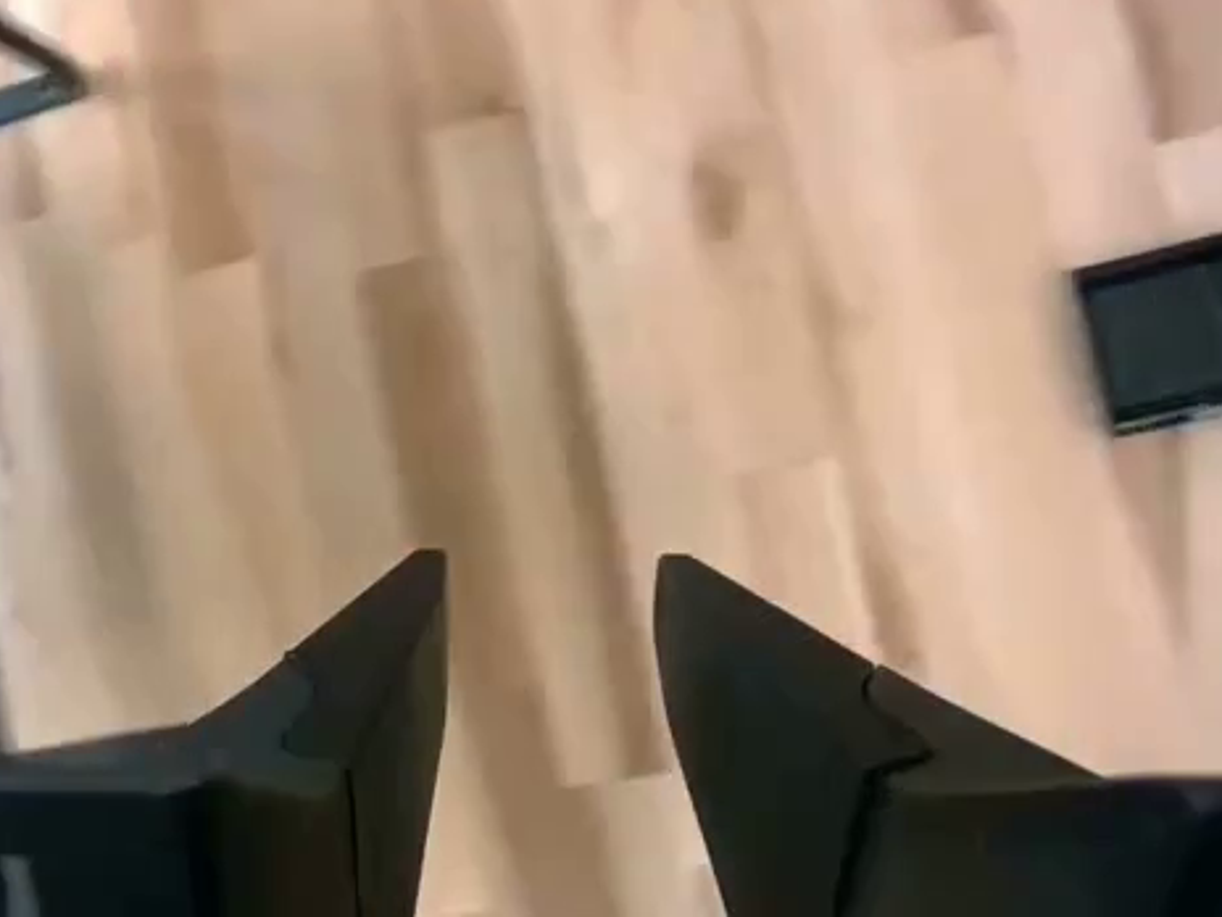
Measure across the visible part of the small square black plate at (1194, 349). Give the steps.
Physical size ≈ 6.2 cm
Opposite edges: (1168, 249), (1210, 415)
Size in pixels = √((1210 - 1168)² + (415 - 249)²) = 171 px
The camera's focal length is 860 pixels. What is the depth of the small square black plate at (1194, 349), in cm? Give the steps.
Distance = focal length · physical size / size in pixels = 860 · 6.2 / 171 = 31.2 cm
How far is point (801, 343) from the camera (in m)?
0.336
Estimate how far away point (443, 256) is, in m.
0.359
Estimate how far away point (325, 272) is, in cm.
36.7
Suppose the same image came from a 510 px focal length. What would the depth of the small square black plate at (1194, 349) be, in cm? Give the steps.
Distance = focal length · physical size / size in pixels = 510 · 6.2 / 171 = 18.5 cm
